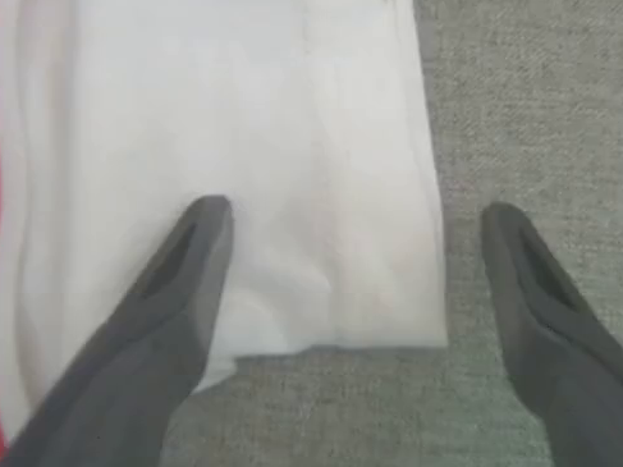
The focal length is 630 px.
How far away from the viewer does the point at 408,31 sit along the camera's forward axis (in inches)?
4.39

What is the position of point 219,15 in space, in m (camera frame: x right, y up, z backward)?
(-0.016, 0.039, -0.109)

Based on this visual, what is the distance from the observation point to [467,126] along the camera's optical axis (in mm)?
108

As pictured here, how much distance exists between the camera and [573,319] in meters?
0.081

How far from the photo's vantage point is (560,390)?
0.077m

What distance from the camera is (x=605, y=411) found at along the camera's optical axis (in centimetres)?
7.0

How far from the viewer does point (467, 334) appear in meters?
0.105

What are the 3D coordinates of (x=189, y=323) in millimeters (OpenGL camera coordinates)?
(-16, -12, -88)

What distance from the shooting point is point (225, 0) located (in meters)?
0.109

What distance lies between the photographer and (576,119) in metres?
0.106

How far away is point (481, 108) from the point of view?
0.108m
